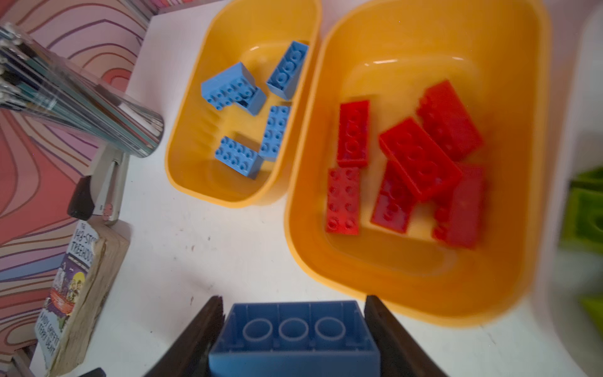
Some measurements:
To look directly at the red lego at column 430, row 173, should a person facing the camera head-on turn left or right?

left

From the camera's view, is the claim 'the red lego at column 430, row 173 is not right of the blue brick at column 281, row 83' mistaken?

yes

